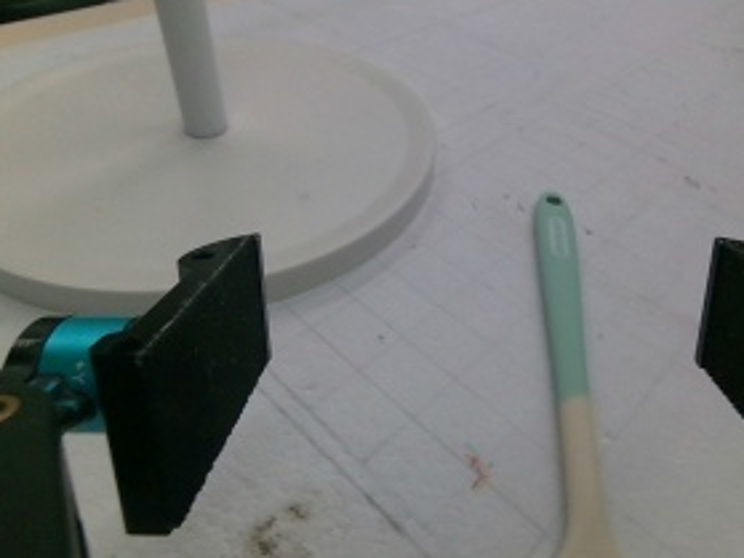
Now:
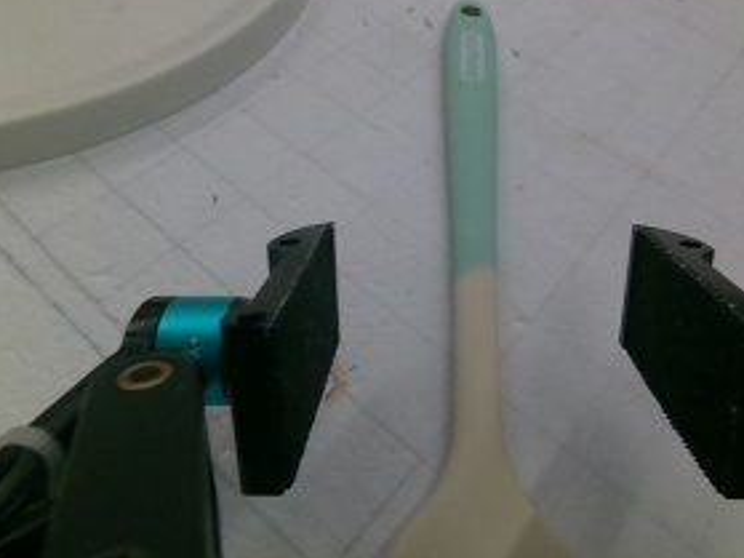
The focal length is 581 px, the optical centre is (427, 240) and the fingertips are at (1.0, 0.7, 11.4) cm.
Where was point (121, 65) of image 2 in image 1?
[314, 239]
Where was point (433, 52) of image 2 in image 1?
[527, 230]
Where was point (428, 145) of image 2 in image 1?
[529, 302]
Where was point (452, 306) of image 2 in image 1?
[558, 423]
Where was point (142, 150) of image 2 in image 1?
[326, 300]
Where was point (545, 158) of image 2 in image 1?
[617, 315]
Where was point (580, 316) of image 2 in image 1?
[653, 436]
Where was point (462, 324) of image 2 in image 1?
[567, 436]
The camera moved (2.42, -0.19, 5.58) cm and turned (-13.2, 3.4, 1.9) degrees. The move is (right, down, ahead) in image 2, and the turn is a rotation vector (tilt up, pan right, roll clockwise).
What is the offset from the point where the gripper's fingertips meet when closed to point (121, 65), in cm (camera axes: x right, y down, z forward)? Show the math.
Match in image 1: (314, 239)
Lens distortion: small
With the camera's turn undone = (314, 239) rotated by (13.2, -3.4, -1.9) degrees = (272, 106)
Disparity in x = 272 - 121 = 151 px
Pixels from centre = 272 - 427 = -155 px
Depth = (focal length × move right - pixels from centre × move ahead) / disparity = (581 × 2.42 - (-155) × 5.58) / 151 = (1406.02 - (-864.9)) / 151 = 2270.92 / 151 = 15.0 cm
Right of the camera = (x - centre x) × depth / focal length = (121 - 427) × 15.0 / 581 = -7.9 cm
Down from the camera = (y - centre y) × depth / focal length = (65 - 240) × 15.0 / 581 = -4.5 cm
Offset = (right, down, depth) - fingertips = (-7.9, -4.5, 15.0) - (1.0, 0.7, 11.4) = (-8.9, -5.2, 3.6) cm
Would the fingertips close on that exact spot? no
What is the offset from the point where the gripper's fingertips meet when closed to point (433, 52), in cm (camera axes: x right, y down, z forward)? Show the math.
Match in image 1: (527, 230)
Lens distortion: small
With the camera's turn undone = (527, 230) rotated by (13.2, -3.4, -1.9) degrees = (492, 91)
Disparity in x = 492 - 433 = 59 px
Pixels from centre = 492 - 427 = 65 px
Depth = (focal length × move right - pixels from centre × move ahead) / disparity = (581 × 2.42 - 65 × 5.58) / 59 = (1406.02 - 362.7) / 59 = 1043.32 / 59 = 17.7 cm
Right of the camera = (x - centre x) × depth / focal length = (433 - 427) × 17.7 / 581 = 0.2 cm
Down from the camera = (y - centre y) × depth / focal length = (52 - 240) × 17.7 / 581 = -5.7 cm
Offset = (right, down, depth) - fingertips = (0.2, -5.7, 17.7) - (1.0, 0.7, 11.4) = (-0.8, -6.4, 6.3) cm
Would the fingertips close on that exact spot? no
